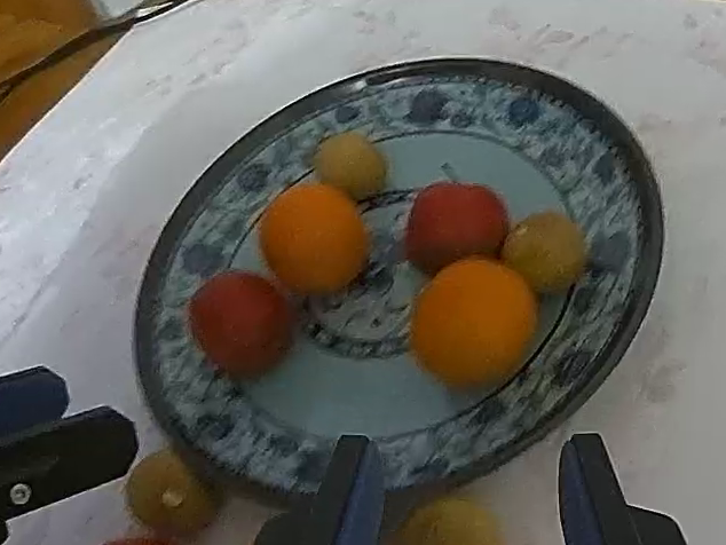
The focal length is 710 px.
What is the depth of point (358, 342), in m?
0.21
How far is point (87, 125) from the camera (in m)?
0.35
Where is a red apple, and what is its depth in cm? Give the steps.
Location: (457, 221)
Edges: (406, 237), (506, 207)
Span in the image = √((506 - 406)² + (237 - 207)²) = 104 px
True span ≈ 3.0 cm
Distance = focal length × true span / span in the image = 710 × 3.0 / 104 = 20.5 cm
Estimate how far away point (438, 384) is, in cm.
19.9
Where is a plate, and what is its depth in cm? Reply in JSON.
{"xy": [514, 127], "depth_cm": 25.0}
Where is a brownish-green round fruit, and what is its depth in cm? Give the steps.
Location: (545, 246)
Edges: (519, 222), (577, 279)
Span in the image = √((577 - 519)² + (279 - 222)²) = 81 px
True span ≈ 2.3 cm
Distance = focal length × true span / span in the image = 710 × 2.3 / 81 = 20.2 cm
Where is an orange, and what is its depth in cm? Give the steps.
Location: (475, 314)
Edges: (473, 259), (473, 385)
Span in the image = 385 - 259 = 126 px
True span ≈ 3.3 cm
Distance = focal length × true span / span in the image = 710 × 3.3 / 126 = 18.6 cm
